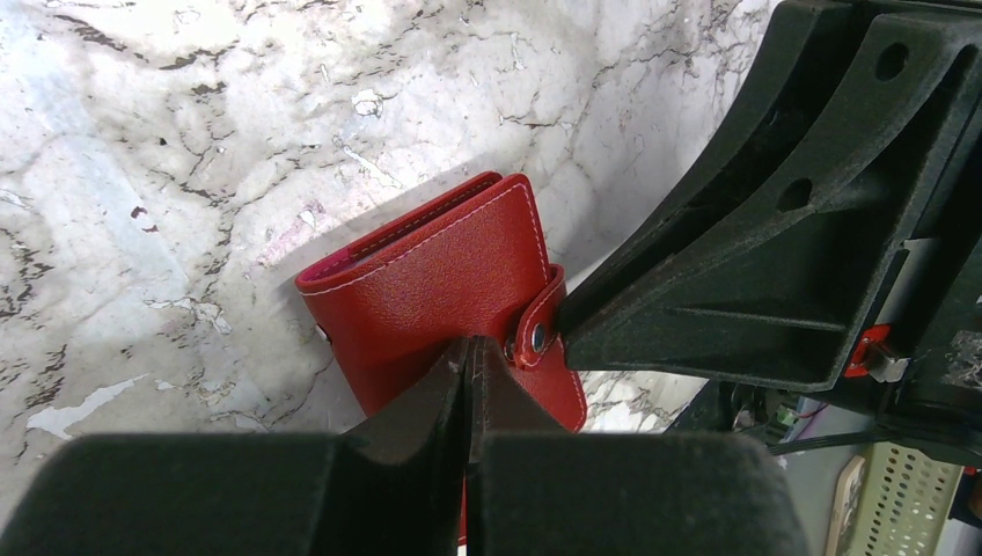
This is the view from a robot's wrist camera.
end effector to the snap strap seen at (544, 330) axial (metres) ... 0.015
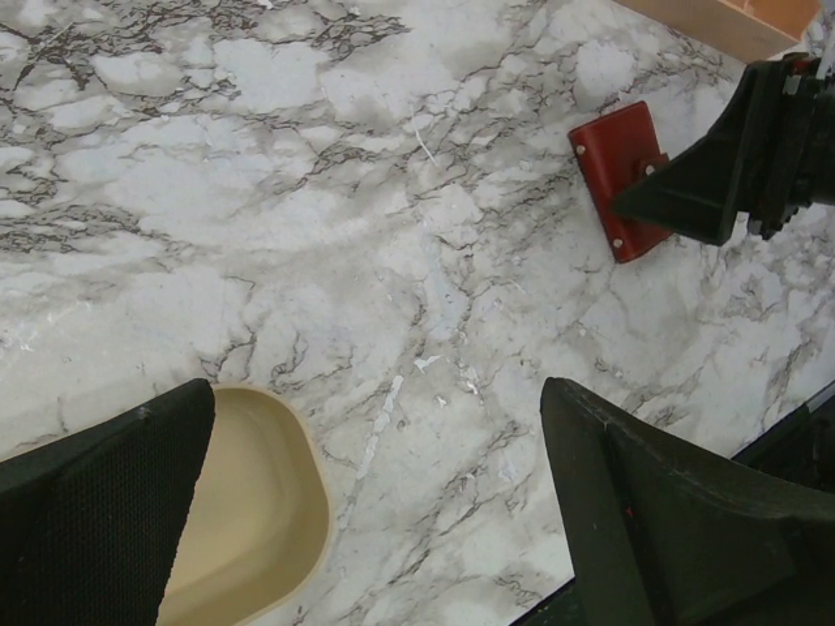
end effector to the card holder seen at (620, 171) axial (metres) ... 0.261
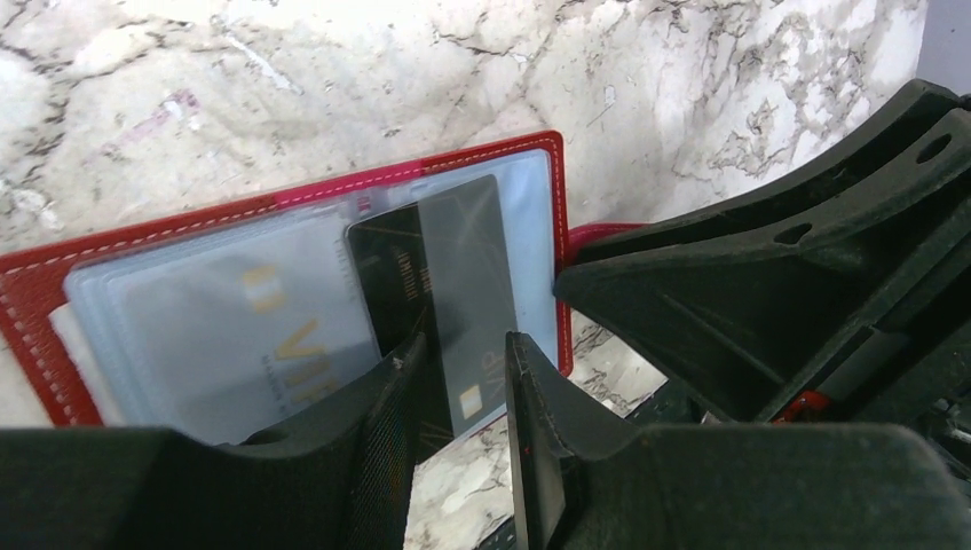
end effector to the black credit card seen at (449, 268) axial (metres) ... 0.022
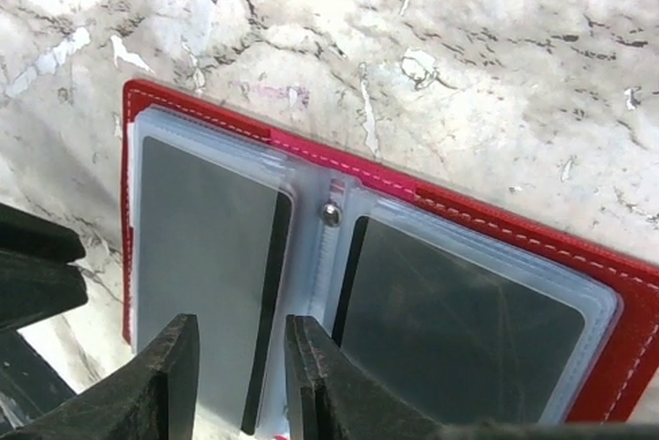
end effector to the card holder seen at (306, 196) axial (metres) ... 0.026
